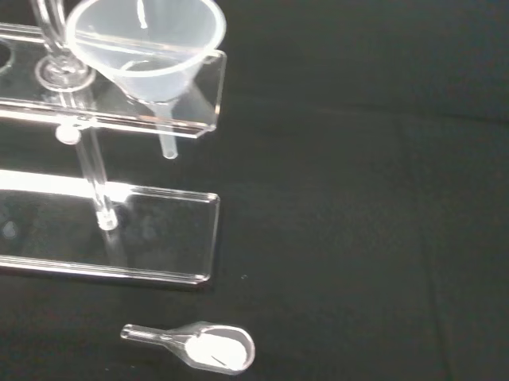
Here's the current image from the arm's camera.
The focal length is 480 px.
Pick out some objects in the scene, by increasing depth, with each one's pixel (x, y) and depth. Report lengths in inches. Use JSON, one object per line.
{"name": "clear glass tube", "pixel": [60, 71], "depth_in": 12.2}
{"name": "white plastic funnel", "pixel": [153, 50], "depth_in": 12.2}
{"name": "clear glass tube", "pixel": [89, 155], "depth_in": 14.6}
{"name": "clear acrylic rack", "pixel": [91, 225], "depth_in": 17.9}

